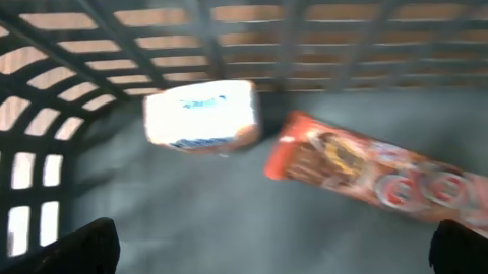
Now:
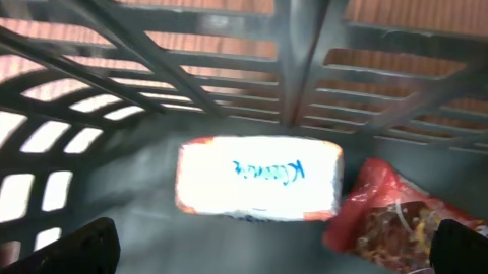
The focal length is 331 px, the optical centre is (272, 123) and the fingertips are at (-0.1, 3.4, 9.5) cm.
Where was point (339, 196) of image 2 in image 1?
[257, 114]
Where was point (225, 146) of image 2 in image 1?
[174, 96]
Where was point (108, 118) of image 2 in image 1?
[87, 108]
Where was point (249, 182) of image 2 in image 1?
[193, 112]
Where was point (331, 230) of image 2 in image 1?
[271, 164]
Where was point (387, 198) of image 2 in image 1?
[306, 134]
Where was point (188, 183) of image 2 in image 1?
[154, 122]
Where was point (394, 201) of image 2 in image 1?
[311, 135]
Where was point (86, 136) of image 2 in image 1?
[71, 125]
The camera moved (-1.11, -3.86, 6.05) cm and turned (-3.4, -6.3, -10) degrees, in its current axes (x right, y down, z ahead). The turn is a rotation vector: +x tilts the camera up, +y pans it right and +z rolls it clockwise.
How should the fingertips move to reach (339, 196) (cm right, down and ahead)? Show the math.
In image 1: (257, 114)
Lens distortion: small
Corrected for the turn = (257, 114) rotated by (3.4, 6.3, 10) degrees = (297, 95)
Shift in y = 95 - 196 = -101 px
Pixels from centre = 95 - 123 = -28 px
Depth = (focal length × move down - pixels from centre × move ahead) / shift = (331 × (-3.86) - (-28) × 6.05) / (-101) = (-1277.66 - (-169.4)) / (-101) = -1108.26 / (-101) = 11.0 cm
Right of the camera = (x - centre x) × depth / focal length = (339 - 272) × 11.0 / 331 = 2.2 cm
Down from the camera = (y - centre y) × depth / focal length = (196 - 123) × 11.0 / 331 = 2.4 cm
Offset = (right, down, depth) - fingertips = (2.2, 2.4, 11.0) - (-0.1, 3.4, 9.5) = (2.3, -1.0, 1.5) cm
Between the fingers? no
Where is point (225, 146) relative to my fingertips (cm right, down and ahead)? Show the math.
In image 1: (174, 96)
Lens distortion: small
Corrected for the turn = (174, 96) rotated by (3.4, 6.3, 10) degrees = (219, 64)
Shift in y = 64 - 146 = -82 px
Pixels from centre = 64 - 123 = -59 px
Depth = (focal length × move down - pixels from centre × move ahead) / shift = (331 × (-3.86) - (-59) × 6.05) / (-82) = (-1277.66 - (-356.95)) / (-82) = -920.71 / (-82) = 11.2 cm
Right of the camera = (x - centre x) × depth / focal length = (225 - 272) × 11.2 / 331 = -1.6 cm
Down from the camera = (y - centre y) × depth / focal length = (146 - 123) × 11.2 / 331 = 0.8 cm
Offset = (right, down, depth) - fingertips = (-1.6, 0.8, 11.2) - (-0.1, 3.4, 9.5) = (-1.5, -2.6, 1.7) cm
Between the fingers? no
